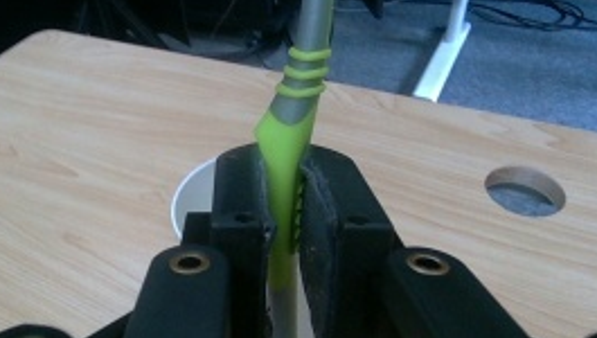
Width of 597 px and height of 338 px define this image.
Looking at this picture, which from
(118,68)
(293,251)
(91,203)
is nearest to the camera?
(293,251)

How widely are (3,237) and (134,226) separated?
3.84 inches

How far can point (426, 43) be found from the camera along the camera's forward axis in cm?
179.6

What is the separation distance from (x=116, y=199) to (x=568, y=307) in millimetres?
301

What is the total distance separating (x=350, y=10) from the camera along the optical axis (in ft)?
6.64

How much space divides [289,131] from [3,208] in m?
0.34

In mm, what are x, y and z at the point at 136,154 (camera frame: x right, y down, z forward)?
(-136, -12, 398)

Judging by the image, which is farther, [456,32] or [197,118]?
[456,32]

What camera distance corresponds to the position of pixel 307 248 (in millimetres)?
94

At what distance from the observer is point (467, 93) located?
4.998 ft

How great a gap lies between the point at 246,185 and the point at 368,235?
2.3 cm

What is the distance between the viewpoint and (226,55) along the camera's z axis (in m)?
1.69

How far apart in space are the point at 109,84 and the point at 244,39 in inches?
52.17

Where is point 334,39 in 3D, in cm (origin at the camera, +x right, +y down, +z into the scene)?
(12.6, -47.8, 183.7)

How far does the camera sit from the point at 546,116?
1.44m

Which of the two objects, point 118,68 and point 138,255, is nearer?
point 138,255

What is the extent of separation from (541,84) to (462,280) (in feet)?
5.41

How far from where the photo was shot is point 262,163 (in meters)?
0.10

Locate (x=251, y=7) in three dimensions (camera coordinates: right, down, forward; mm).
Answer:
(-156, -521, 1575)

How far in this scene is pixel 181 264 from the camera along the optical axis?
0.07 meters

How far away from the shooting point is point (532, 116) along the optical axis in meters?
1.44

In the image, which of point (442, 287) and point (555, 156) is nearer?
point (442, 287)

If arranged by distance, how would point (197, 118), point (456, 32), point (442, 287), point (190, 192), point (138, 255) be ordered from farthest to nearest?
1. point (456, 32)
2. point (197, 118)
3. point (138, 255)
4. point (190, 192)
5. point (442, 287)
